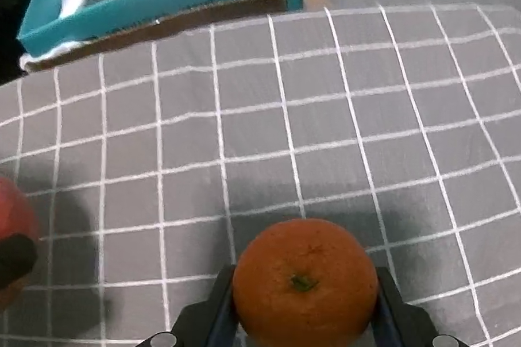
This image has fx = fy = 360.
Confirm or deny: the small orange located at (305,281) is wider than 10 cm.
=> no
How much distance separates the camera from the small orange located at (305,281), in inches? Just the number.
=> 3.6
